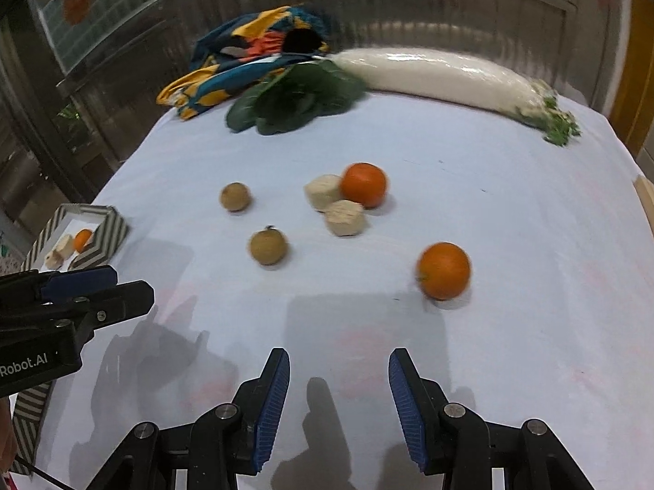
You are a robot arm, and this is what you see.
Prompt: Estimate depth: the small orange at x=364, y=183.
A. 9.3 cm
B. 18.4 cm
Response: B. 18.4 cm

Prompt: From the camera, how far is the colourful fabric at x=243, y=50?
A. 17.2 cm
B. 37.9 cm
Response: B. 37.9 cm

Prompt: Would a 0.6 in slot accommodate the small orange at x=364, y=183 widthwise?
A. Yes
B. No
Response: B. No

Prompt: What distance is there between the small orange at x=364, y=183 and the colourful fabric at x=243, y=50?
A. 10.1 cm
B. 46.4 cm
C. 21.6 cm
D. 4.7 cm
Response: B. 46.4 cm

